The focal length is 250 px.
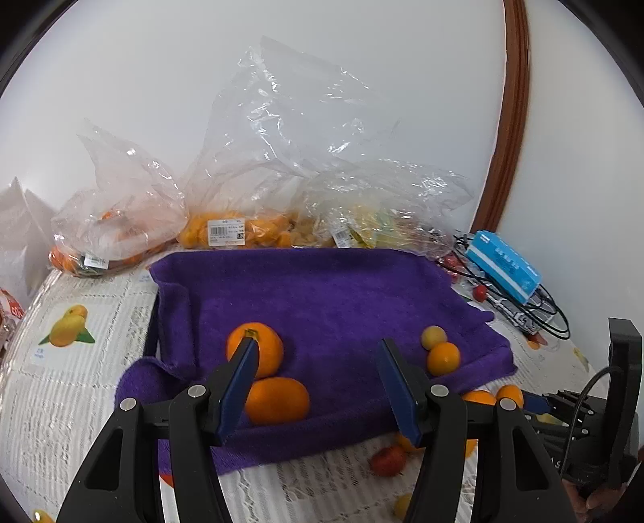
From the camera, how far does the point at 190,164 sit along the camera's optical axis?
0.350 metres

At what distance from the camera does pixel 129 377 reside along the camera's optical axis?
0.116 m

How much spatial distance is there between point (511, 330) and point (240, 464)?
0.376 m

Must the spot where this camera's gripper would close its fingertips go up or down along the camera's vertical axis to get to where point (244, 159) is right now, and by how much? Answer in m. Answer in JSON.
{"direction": "up", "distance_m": 0.129}

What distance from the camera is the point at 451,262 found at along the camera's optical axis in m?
0.370

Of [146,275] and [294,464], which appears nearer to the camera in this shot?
[294,464]

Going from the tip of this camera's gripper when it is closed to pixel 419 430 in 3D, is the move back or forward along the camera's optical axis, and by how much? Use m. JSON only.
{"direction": "back", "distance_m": 0.071}

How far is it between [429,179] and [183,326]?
269mm

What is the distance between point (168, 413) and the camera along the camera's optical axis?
6.3cm

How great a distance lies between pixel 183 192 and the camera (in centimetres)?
20.8

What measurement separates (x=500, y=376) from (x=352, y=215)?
0.914ft

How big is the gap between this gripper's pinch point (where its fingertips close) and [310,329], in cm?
10.6

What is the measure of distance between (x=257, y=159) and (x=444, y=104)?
49.7 centimetres

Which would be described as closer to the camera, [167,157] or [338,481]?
[338,481]

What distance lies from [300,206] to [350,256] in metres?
0.095

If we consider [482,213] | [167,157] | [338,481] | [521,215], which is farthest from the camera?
[482,213]

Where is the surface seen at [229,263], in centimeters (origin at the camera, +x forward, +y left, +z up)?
(26.3, 9.9, 1.8)

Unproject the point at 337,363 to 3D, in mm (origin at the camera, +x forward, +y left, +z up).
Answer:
(206, -17, -73)

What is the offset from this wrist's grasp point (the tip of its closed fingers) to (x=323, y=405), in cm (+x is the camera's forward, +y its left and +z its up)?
(4.0, -0.4, -6.1)

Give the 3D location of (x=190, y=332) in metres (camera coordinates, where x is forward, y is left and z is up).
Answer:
(0.190, 0.110, -0.046)

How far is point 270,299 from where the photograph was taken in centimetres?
26.0

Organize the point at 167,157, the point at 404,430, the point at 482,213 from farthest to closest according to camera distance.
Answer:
the point at 482,213, the point at 167,157, the point at 404,430

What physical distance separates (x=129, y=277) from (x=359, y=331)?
28.2 centimetres

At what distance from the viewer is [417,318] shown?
27.3 centimetres

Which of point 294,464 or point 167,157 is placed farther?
point 167,157

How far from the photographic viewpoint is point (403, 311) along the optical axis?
11.04 inches

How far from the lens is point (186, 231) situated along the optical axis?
1.027 ft
